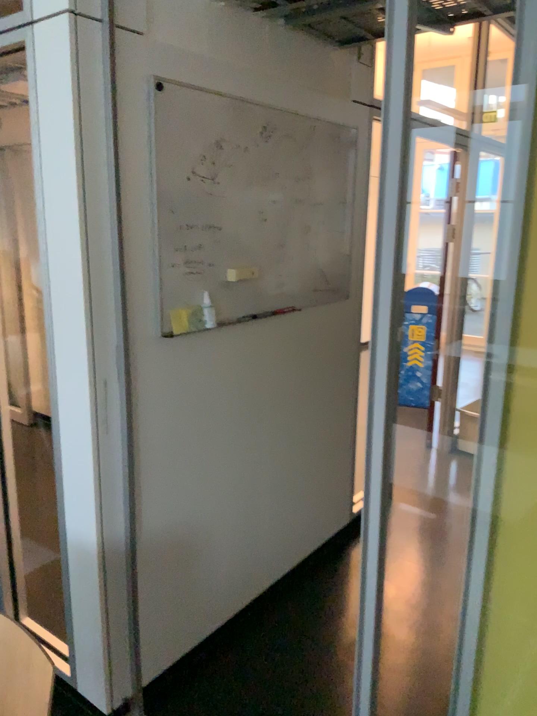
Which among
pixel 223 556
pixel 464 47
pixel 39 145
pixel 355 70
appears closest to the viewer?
pixel 39 145

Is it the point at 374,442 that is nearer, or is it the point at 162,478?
the point at 374,442

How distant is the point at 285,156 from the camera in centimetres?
227

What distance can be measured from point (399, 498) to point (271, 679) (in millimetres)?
1637

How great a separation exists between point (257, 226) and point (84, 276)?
0.73m

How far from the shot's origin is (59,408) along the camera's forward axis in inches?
71.5

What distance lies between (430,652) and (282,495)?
84cm

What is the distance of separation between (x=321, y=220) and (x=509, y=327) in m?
1.61

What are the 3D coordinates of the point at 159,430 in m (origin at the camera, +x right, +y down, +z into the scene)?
(-0.35, 0.26, 1.94)

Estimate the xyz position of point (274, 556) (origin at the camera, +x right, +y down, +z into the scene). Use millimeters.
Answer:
(30, 908, 2629)

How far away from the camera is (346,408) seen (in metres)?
2.99

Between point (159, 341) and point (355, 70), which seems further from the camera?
point (355, 70)

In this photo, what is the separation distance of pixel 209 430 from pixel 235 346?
12.6 inches

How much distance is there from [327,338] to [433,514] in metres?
1.38

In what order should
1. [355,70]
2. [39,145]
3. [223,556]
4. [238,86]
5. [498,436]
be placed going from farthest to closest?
[355,70]
[223,556]
[238,86]
[39,145]
[498,436]

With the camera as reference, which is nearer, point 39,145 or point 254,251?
point 39,145

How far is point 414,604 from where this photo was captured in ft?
8.55

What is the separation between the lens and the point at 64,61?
1.56 metres

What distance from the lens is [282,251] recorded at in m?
2.32

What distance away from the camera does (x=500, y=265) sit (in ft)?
3.32

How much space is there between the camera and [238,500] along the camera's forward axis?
7.74ft

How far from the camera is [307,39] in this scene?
2.32m

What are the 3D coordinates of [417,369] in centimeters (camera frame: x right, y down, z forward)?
(115, 15, 460)
